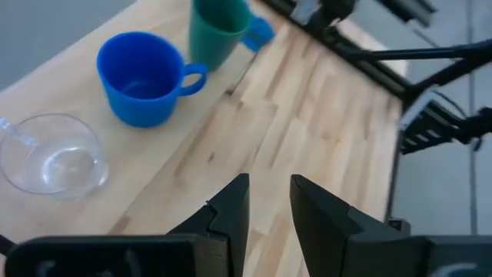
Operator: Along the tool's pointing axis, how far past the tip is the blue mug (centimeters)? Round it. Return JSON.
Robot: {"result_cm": 24}
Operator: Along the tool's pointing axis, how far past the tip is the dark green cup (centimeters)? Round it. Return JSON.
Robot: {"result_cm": 26}
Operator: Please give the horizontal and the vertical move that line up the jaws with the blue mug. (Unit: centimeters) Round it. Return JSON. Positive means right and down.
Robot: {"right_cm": -15, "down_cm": -2}
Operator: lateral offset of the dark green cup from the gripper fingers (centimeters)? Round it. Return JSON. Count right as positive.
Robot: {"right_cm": -5}
